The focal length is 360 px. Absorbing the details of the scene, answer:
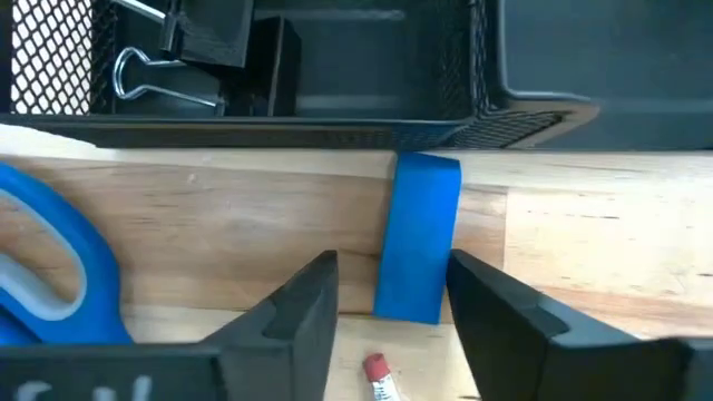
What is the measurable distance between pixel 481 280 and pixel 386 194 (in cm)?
4.1

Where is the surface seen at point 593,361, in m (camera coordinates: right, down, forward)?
(0.031, 0.021, 0.048)

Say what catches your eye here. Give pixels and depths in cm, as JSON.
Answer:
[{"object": "blue strip", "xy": [418, 236], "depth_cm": 10.6}]

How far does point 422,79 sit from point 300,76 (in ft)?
0.127

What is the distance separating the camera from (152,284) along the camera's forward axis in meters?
0.111

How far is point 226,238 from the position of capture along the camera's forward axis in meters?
0.111

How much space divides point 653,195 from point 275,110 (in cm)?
12.0

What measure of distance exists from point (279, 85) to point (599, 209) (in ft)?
0.346

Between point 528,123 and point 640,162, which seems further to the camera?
point 640,162

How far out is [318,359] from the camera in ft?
0.251

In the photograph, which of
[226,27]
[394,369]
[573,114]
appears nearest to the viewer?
[573,114]

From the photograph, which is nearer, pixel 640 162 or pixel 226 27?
pixel 226 27

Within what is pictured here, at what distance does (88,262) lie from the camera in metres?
0.102

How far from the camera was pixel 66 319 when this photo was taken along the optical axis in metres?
0.102

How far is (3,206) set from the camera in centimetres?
11.2

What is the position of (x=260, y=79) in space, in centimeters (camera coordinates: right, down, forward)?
(-2.8, -3.4, 10.2)

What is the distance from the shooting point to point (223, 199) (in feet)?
0.368

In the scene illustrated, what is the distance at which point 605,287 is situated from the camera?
0.113 meters
